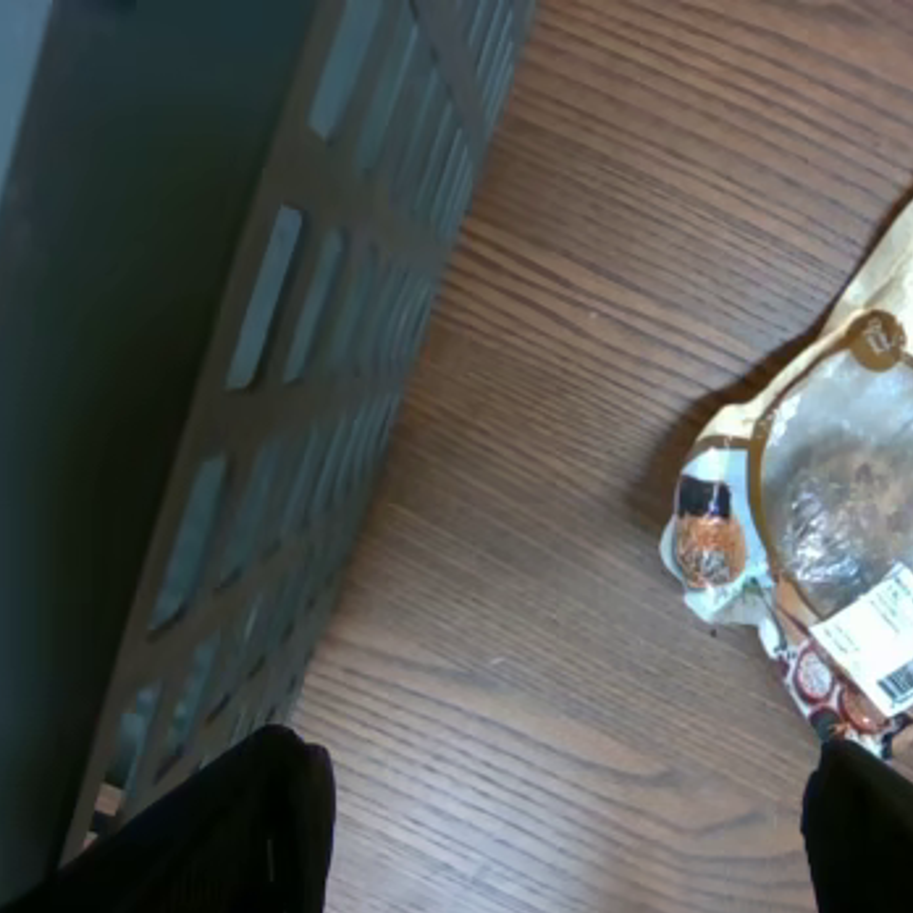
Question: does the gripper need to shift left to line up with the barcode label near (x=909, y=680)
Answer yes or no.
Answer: No.

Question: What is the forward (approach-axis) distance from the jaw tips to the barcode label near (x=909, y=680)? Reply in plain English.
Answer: The approach-axis offset between the TCP and the barcode label near (x=909, y=680) is 16.8 centimeters.

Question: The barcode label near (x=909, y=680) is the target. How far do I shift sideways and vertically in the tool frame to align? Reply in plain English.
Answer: To line the gripper up with the barcode label near (x=909, y=680) in its own frame, it should move 12.5 centimeters right and 12.7 centimeters down.

